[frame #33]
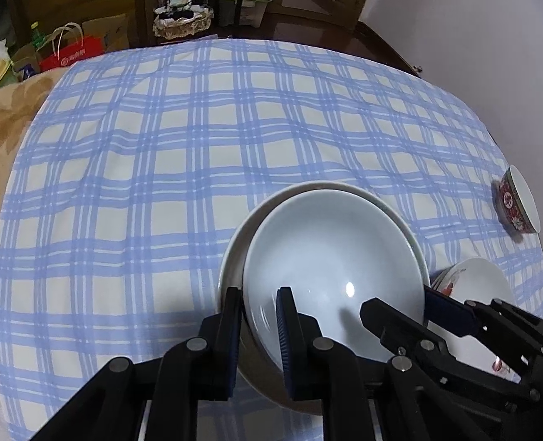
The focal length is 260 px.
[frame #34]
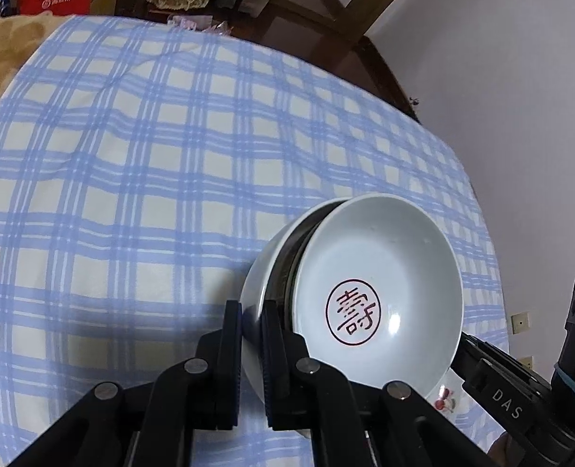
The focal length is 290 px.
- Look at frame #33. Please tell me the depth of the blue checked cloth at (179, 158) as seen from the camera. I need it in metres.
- 0.214 m
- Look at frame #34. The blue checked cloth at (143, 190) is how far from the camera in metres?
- 0.217 m
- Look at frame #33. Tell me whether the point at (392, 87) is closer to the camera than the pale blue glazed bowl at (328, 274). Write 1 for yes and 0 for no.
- 0
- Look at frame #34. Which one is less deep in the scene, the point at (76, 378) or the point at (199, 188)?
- The point at (76, 378)
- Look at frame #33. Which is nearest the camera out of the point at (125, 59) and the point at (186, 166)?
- The point at (186, 166)
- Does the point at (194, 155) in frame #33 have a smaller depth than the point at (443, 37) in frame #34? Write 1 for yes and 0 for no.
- 1
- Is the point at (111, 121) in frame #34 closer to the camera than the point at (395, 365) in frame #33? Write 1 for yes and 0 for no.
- 0
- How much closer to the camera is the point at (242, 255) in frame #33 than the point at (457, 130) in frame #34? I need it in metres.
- 1.166 m
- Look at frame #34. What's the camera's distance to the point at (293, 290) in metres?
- 0.116 m
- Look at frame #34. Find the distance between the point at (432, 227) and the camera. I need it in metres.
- 0.157 m
